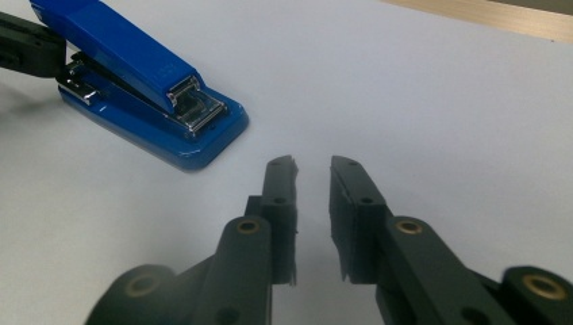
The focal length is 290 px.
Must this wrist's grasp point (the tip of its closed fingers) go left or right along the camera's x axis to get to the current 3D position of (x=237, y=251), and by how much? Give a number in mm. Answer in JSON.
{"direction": "left", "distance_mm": 19}

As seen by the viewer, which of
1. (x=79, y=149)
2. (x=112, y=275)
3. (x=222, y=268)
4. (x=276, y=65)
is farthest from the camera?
(x=276, y=65)

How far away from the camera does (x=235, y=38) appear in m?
0.237

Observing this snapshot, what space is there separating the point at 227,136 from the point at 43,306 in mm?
106

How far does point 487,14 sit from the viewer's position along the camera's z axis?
282mm

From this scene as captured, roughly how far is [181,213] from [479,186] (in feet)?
0.464

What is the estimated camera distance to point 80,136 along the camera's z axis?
17.5 cm

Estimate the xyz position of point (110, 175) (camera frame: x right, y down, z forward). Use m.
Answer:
(-0.093, 0.007, 0.155)

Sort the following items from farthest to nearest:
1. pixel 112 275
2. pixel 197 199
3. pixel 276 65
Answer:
1. pixel 276 65
2. pixel 197 199
3. pixel 112 275

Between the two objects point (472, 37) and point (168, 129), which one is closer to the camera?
point (168, 129)

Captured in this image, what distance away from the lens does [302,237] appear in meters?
0.128

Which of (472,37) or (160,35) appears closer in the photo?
(472,37)

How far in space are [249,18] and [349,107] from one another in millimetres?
142

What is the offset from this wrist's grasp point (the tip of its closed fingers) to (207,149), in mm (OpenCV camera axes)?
(-49, -13, 39)

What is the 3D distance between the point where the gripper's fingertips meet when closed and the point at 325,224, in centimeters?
2.9

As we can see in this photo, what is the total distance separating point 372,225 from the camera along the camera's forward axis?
0.072 metres

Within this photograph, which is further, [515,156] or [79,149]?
[79,149]

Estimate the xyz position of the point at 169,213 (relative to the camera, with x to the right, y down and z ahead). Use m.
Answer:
(-0.055, 0.024, 0.139)

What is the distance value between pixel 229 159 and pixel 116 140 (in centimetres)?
7.1

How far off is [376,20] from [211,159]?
0.184m

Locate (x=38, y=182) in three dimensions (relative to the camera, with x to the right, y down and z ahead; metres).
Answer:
(-0.132, 0.011, 0.155)

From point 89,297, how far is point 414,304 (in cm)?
12.4

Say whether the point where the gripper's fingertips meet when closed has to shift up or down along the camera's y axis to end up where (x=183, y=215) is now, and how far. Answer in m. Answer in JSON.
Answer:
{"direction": "down", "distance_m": 0.019}

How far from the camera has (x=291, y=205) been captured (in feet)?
0.256

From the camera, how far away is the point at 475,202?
13.3cm

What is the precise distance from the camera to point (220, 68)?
0.697 ft

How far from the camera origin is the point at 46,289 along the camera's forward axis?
0.120 meters
